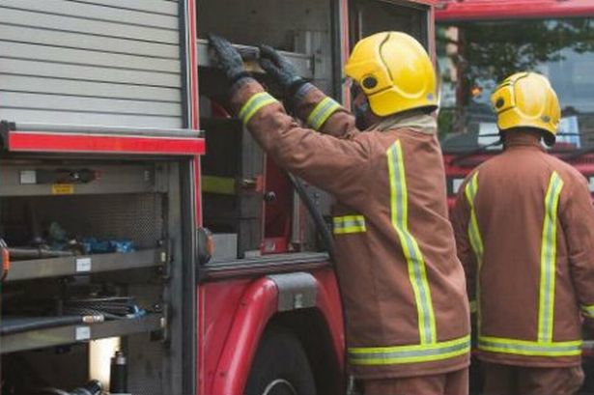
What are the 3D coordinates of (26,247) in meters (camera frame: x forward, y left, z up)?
(6.83, 0.86, -0.16)

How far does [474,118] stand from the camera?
1489 cm

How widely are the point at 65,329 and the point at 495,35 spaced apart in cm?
865

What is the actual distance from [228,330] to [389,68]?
114 cm

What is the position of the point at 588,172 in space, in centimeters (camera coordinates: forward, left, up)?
(1415, -192, 17)

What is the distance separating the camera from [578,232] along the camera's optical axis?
31.1 feet

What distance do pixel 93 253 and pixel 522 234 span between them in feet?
9.70

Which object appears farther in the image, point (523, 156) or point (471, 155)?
point (471, 155)

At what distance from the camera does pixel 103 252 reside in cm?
726

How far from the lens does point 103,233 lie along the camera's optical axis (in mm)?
7627

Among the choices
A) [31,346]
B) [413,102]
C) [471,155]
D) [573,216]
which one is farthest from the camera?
[471,155]

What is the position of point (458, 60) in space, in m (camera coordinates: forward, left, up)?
(15.16, -1.14, 0.97)

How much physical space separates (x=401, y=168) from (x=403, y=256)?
1.05 ft

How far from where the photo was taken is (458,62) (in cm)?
1515

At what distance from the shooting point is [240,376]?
7808 mm

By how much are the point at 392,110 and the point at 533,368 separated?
230 centimetres

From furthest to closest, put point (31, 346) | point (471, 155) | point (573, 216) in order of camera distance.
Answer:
point (471, 155), point (573, 216), point (31, 346)

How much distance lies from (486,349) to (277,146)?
105 inches

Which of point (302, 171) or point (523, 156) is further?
point (523, 156)

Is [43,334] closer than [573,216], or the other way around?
[43,334]

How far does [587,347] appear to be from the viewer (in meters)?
12.0

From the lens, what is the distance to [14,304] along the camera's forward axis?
711 centimetres

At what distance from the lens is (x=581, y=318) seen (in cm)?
995
